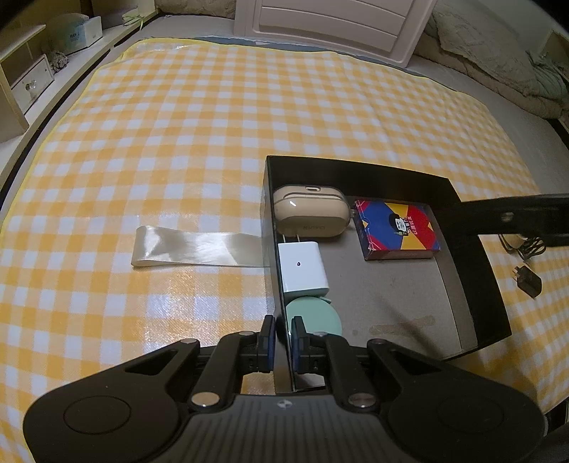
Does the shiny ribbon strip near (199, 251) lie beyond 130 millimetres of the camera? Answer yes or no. Yes.
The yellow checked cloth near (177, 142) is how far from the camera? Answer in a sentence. I'd say 277 millimetres.
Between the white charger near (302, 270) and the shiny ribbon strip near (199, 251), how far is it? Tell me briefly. Close to 90 millimetres.
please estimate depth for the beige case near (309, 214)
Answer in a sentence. It's roughly 220 millimetres from the lens.
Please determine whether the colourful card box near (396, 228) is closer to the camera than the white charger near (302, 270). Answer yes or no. No.
